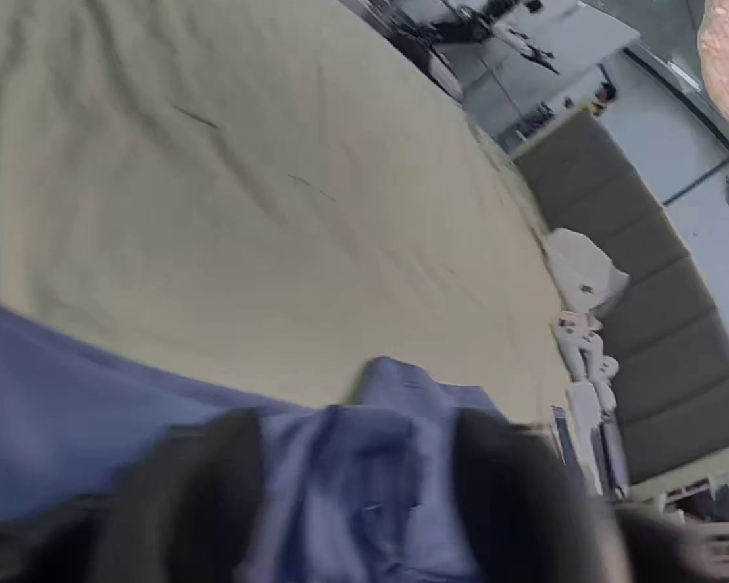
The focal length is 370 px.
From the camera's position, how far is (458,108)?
989mm

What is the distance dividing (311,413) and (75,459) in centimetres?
12.8

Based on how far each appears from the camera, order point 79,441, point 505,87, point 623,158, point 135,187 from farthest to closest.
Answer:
point 505,87 → point 623,158 → point 135,187 → point 79,441

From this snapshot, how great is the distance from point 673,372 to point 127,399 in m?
1.009

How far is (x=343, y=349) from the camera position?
0.801ft

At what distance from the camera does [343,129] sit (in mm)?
386

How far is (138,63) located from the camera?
0.206 metres

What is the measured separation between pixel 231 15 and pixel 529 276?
63.8cm

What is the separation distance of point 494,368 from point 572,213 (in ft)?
2.755

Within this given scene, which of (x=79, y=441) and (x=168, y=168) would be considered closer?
(x=79, y=441)

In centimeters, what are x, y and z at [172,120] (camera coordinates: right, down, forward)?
(-13.2, -11.4, 21.3)

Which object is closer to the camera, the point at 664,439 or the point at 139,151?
the point at 139,151

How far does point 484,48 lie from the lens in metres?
3.216

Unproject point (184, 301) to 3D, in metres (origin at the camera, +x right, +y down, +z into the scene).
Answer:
(-0.091, 0.006, 0.176)

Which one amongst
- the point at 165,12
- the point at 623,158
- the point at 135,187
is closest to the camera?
the point at 135,187

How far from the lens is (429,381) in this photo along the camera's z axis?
277 millimetres

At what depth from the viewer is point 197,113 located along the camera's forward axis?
0.233 metres

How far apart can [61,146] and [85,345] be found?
4.40 inches

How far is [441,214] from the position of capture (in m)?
0.475

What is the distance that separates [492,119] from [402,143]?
9.201 feet

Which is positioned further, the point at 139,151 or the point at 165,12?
the point at 165,12

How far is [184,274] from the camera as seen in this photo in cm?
18.2

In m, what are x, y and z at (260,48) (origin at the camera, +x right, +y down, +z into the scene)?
(-0.115, -0.263, 0.338)
